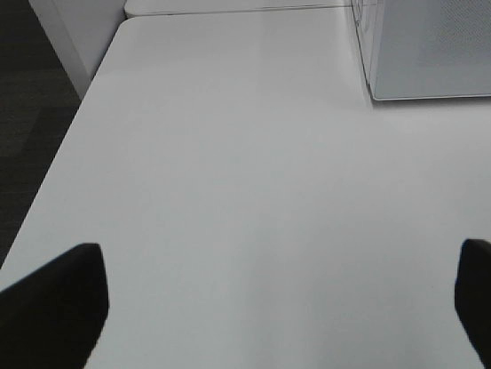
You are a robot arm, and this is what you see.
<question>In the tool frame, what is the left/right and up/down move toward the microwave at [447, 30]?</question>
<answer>The lateral and vertical move bringing the gripper in line with the microwave is 0.165m right and 0.036m up.</answer>
